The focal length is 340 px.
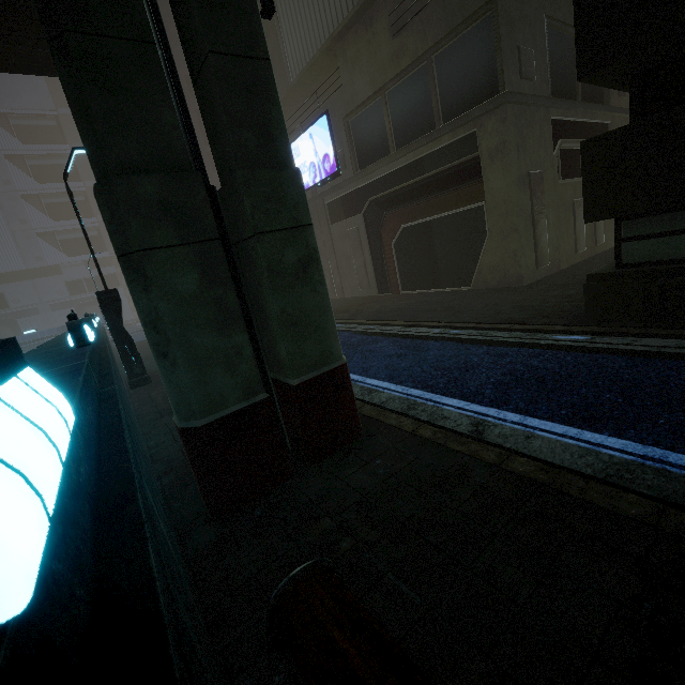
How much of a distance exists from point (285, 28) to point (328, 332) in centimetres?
2213

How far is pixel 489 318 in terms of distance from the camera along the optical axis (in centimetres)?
920

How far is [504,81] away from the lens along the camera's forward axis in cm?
1097

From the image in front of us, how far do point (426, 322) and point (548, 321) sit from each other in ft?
11.1

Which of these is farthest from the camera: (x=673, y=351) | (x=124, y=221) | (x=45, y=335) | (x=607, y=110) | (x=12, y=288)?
(x=12, y=288)

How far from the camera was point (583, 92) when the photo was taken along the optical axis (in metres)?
14.6

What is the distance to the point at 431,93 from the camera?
1311 cm

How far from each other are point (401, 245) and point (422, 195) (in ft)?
8.27

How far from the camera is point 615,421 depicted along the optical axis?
12.8 feet

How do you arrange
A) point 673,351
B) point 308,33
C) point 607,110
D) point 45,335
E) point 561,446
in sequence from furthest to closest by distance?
point 45,335, point 308,33, point 607,110, point 673,351, point 561,446

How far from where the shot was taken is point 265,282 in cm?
389

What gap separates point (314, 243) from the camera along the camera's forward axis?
4172 mm

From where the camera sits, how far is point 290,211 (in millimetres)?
3967

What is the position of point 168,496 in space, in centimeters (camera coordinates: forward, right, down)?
(444, -225, 199)

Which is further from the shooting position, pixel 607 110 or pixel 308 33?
pixel 308 33

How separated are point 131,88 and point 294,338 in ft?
9.16

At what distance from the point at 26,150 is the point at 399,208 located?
70.9 m

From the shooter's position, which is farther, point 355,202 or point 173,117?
point 355,202

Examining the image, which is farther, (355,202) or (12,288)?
(12,288)

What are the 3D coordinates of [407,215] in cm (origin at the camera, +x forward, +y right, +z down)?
(1574, 298, -583)

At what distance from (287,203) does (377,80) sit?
14.7 m

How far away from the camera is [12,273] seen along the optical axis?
56969mm

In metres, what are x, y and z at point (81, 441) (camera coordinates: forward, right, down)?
(1.64, -1.25, 0.47)
